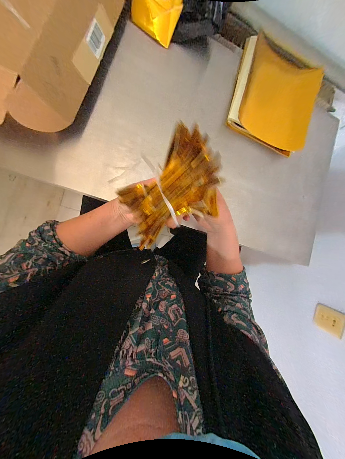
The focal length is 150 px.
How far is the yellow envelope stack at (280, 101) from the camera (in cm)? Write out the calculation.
Opposite edges: (263, 34), (237, 131)
Real span ≈ 27.6 cm
Span in pixels = sqrt((263 - 237)^2 + (131 - 34)^2) = 100 px
Depth = focal length * real span / span in pixels = 150 * 27.6 / 100 = 41.4 cm
